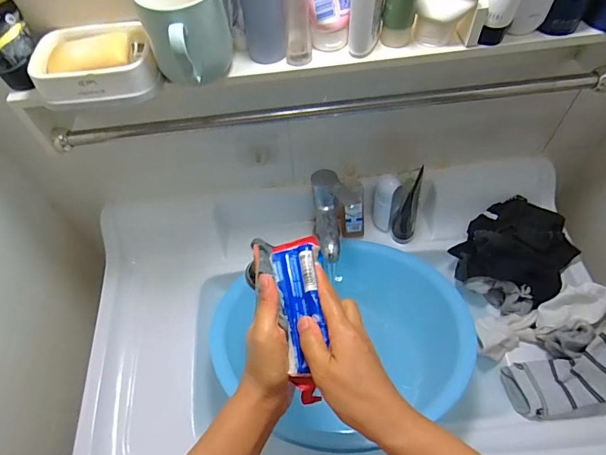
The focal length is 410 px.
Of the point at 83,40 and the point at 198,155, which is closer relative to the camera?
the point at 83,40

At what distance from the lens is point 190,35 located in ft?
1.243

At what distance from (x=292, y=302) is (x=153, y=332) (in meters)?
0.399

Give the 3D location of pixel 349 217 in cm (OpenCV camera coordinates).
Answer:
(8.1, -1.7, 73.1)

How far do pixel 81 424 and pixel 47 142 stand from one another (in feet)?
1.322

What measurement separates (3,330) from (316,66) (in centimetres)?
57.5

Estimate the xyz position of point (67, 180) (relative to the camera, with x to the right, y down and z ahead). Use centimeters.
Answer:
(-40.3, -7.9, 69.0)

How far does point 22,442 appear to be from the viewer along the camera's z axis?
599mm

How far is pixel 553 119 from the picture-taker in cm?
68.0

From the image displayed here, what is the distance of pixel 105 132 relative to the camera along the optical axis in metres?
0.508

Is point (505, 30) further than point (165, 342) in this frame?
No

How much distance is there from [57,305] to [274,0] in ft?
2.009

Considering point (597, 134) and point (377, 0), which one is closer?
point (377, 0)

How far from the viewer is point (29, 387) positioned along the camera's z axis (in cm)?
62.7

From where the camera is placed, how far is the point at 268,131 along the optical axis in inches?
25.01

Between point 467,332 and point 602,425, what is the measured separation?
0.726 ft

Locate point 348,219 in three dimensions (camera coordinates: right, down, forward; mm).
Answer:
(80, -14, 732)

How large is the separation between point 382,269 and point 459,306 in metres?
0.142

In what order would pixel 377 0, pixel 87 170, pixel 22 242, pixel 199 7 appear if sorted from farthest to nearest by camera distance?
1. pixel 87 170
2. pixel 22 242
3. pixel 377 0
4. pixel 199 7

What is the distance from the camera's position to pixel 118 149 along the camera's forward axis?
0.719 meters

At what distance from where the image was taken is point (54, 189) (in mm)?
681

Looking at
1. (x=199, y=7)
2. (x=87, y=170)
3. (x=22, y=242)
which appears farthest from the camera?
(x=87, y=170)

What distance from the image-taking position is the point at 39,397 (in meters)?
0.644
